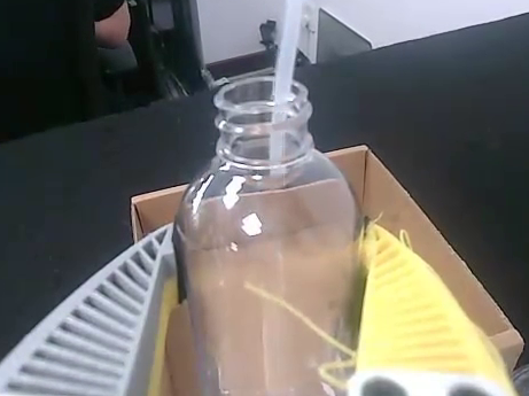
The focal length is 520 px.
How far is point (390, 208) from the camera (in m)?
0.315
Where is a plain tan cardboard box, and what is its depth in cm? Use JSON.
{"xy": [381, 195], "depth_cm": 32.2}
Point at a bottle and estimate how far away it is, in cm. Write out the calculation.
Position in the image: (269, 222)
Endpoints: (177, 251), (357, 251)
Size in the image = 357 − 177 = 180 px
Actual size ≈ 3.9 cm
Distance from the camera = focal length × actual size / size in the image = 520 × 3.9 / 180 = 11.3 cm
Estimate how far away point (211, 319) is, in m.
0.112
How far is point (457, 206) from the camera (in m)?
0.374
